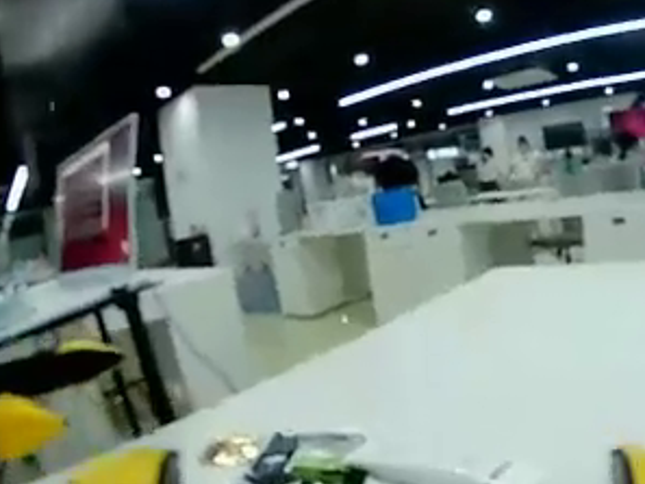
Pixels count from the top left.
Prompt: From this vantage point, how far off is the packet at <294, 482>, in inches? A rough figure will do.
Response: 14 in

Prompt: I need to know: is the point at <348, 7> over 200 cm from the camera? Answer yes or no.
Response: yes

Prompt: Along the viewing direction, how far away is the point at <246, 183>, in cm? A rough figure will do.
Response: 477 cm

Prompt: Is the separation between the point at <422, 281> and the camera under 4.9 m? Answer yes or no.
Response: yes

